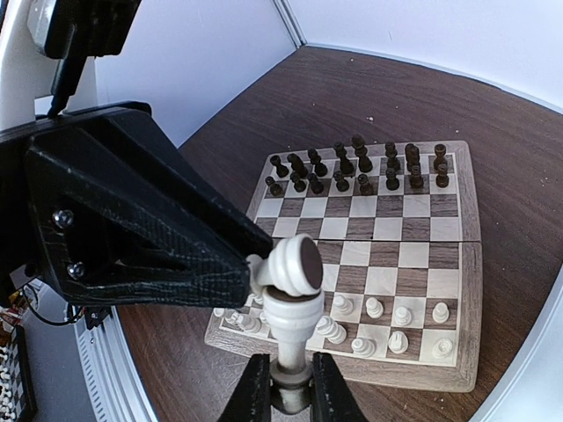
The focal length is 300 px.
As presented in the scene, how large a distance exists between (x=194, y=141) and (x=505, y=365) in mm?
661

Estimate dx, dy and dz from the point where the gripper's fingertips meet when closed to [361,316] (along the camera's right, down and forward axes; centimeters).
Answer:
(7.1, 4.8, 17.2)

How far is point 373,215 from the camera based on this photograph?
322mm

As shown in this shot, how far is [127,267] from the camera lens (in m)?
0.094

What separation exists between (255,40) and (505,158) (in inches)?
25.19

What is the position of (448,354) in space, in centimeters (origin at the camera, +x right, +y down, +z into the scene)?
(14.0, 12.6, 21.0)

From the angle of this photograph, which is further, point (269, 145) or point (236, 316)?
point (269, 145)

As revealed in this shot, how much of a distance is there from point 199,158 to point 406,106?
15.85 inches

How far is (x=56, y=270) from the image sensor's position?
8.4 centimetres

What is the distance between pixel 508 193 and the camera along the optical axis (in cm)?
28.5

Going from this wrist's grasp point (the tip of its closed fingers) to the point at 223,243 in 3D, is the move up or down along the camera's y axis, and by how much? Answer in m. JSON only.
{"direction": "up", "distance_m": 0.045}

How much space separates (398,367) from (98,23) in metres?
0.298

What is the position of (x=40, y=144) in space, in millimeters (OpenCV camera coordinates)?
(-73, -19, 66)

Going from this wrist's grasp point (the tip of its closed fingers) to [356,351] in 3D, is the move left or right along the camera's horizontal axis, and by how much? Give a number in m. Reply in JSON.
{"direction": "right", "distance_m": 0.063}

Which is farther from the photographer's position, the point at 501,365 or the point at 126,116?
the point at 501,365

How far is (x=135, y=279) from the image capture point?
8.6cm

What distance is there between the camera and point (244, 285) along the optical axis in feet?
0.251

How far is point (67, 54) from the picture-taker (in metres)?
0.067

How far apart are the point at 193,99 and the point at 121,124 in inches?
25.04

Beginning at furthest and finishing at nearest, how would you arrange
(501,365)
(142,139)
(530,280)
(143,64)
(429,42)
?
(143,64)
(429,42)
(530,280)
(501,365)
(142,139)

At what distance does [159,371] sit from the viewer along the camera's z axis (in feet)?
1.117

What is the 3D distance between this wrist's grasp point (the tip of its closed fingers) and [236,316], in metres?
0.234

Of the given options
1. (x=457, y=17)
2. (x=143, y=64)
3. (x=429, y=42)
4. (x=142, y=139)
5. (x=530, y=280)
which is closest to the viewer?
(x=142, y=139)

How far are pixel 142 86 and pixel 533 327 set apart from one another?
2.531 ft

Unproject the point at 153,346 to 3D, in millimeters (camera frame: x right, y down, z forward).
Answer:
(-189, 198, 368)

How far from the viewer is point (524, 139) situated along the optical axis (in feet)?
1.014
